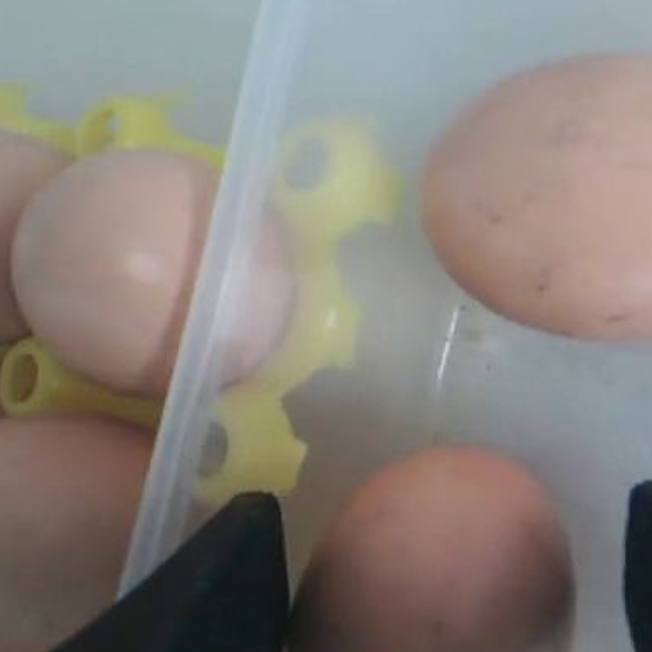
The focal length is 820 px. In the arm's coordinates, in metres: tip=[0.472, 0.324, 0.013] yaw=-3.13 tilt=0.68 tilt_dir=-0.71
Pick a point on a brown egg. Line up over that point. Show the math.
Brown egg: at (614, 197)
Going straight down, the gripper lands at: (453, 550)
Error right in the picture ≈ 0.026 m
Error up in the picture ≈ 0.049 m
Picture right, in the arm's axes = (cos(yaw), sin(yaw)) = (cos(-3.13), sin(-3.13)) = (-1.000, -0.012)
Picture up, in the arm's axes = (-sin(yaw), cos(yaw)) = (0.012, -1.000)
Move = error right * picture right + error up * picture up = 0.026 * (-1.000, -0.012) + 0.049 * (0.012, -1.000) = (-0.025, -0.049) m
New position = tip + move = (0.472, 0.324) + (-0.025, -0.049) = (0.447, 0.275) m
Distance to move = sqrt((-0.025)^2 + (-0.049)^2) = 0.055 m
Lined up to begin with (within 0.02 m)? 0.055 >= 0.02, so no
